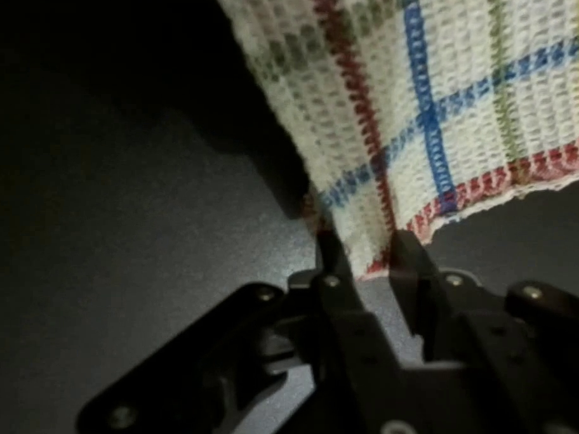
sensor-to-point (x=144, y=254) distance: 16.7 cm
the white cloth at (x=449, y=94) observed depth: 14.5 cm
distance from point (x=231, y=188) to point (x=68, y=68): 6.1 cm
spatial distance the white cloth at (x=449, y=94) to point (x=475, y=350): 8.4 cm
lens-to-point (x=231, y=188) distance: 16.2 cm
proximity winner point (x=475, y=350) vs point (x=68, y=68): point (x=475, y=350)
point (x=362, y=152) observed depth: 14.0 cm
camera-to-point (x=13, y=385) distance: 18.2 cm
